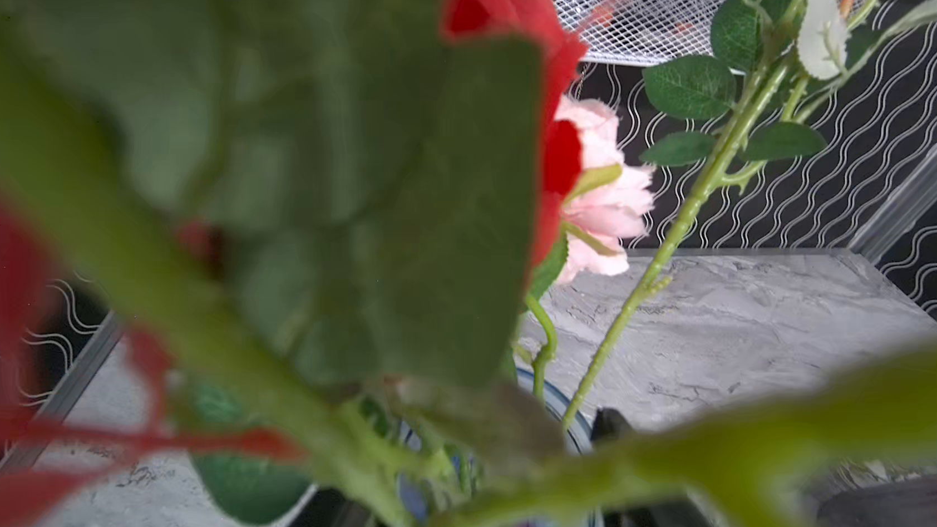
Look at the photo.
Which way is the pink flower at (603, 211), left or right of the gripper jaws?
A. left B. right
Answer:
B.
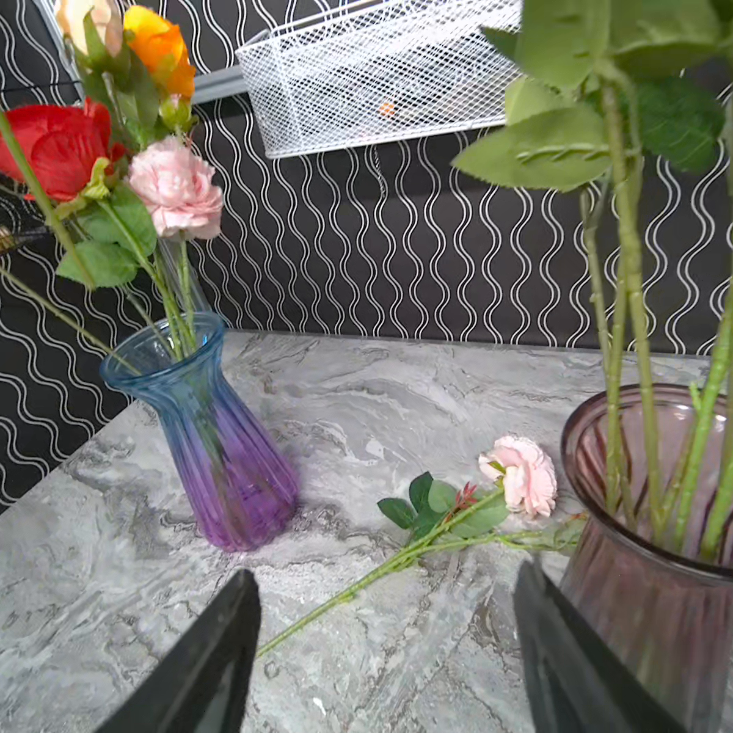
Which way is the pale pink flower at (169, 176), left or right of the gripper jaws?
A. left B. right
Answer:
A.
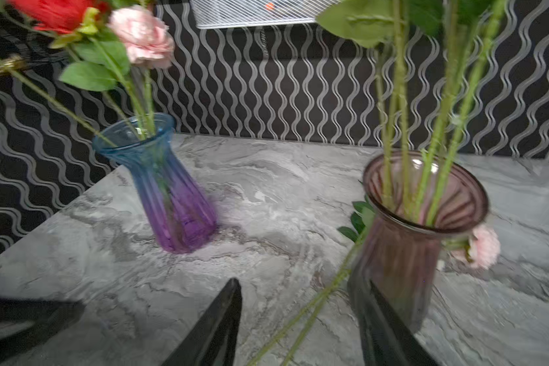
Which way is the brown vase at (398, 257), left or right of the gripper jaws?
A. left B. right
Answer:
B.
